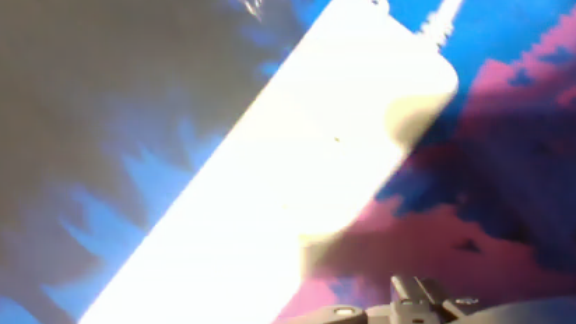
Prompt: distance from camera to the strip seen at 287,183 in inches? No need to be exact.
Response: 13 inches

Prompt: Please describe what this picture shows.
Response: A long, overexposed white object with a short white cord-like piece at its upper end lies diagonally across a blue, pink and dark patterned surface, with part of a gripper visible at the bottom edge.

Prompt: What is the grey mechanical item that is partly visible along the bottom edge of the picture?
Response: Part of a gripper

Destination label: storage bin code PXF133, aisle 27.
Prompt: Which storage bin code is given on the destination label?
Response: PXF133

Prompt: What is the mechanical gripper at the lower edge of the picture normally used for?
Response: Grasping and holding objects

